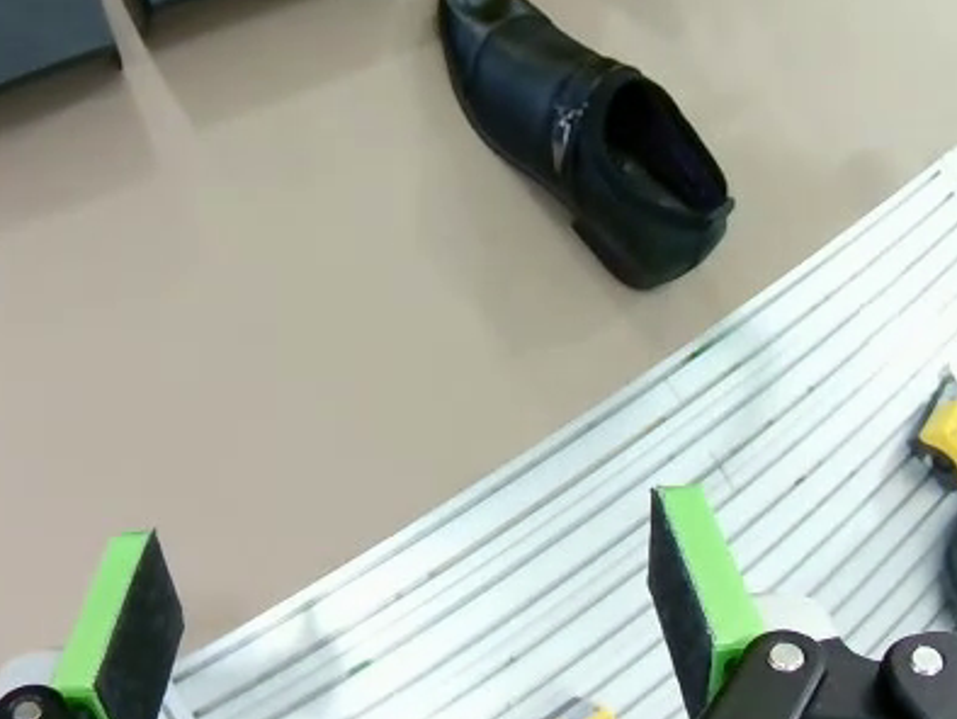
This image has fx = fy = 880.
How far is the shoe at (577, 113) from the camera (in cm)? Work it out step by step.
True span ≈ 10.0 cm
Opposite edges: (521, 169), (627, 65)
Apparent span = √((627 − 521)² + (169 − 65)²) = 148 px
Distance from the camera = focal length × true span ÷ apparent span = 880 × 10.0 ÷ 148 = 59.5 cm
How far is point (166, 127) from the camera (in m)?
0.57
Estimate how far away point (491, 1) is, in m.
0.61
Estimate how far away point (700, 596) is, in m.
0.11
